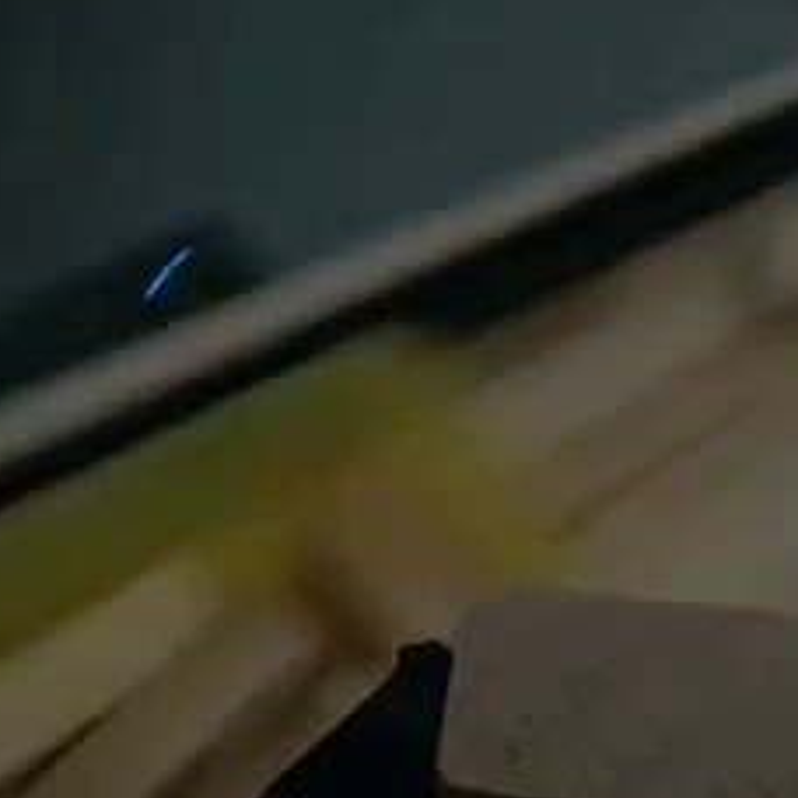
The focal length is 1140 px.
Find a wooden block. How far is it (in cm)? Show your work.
Pixel: (57, 684)
Endpoints: (38, 641), (93, 722)
Apparent span = sqrt((93 - 38)**2 + (722 - 641)**2) = 98 px
Real span ~ 2.4 cm
Depth = focal length * real span / apparent span = 1140 * 2.4 / 98 = 27.9 cm
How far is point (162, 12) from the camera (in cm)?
139.9
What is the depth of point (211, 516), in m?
0.29
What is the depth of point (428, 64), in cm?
147.2
